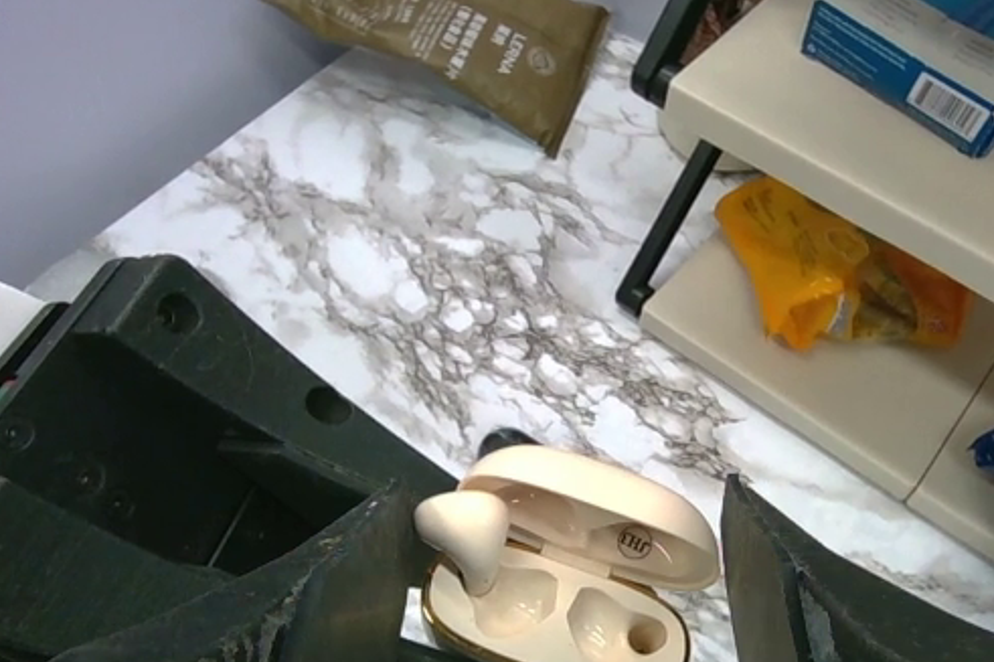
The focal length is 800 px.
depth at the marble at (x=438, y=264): 64.1 centimetres.
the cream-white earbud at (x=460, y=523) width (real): 1.4 centimetres.
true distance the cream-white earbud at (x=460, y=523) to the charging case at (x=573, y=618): 2.9 centimetres.
